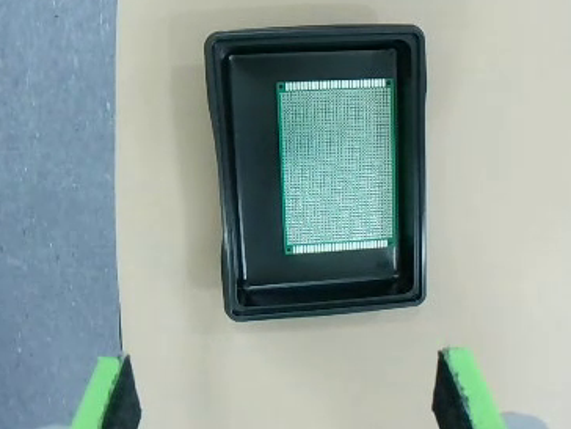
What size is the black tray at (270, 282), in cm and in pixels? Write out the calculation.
Physical size ≈ 18.9 cm
Opposite edges: (313, 27), (332, 312)
Apparent size = sqrt((332 - 313)^2 + (312 - 27)^2) = 286 px
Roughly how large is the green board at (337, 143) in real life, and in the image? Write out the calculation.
Physical size ≈ 12.0 cm
Opposite edges: (335, 80), (341, 251)
Apparent size = sqrt((341 - 335)^2 + (251 - 80)^2) = 171 px
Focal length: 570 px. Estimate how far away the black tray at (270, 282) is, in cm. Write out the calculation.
Depth = focal length * physical size / apparent size = 570 * 18.9 / 286 = 37.7 cm
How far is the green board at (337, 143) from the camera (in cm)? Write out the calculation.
Depth = focal length * physical size / apparent size = 570 * 12.0 / 171 = 40.0 cm
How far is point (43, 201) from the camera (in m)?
1.251
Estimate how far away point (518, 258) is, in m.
0.415
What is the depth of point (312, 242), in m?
0.397
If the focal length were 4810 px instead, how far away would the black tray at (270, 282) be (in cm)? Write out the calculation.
Depth = focal length * physical size / apparent size = 4810 * 18.9 / 286 = 317.9 cm
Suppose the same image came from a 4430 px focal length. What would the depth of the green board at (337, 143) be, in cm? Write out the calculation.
Depth = focal length * physical size / apparent size = 4430 * 12.0 / 171 = 310.9 cm
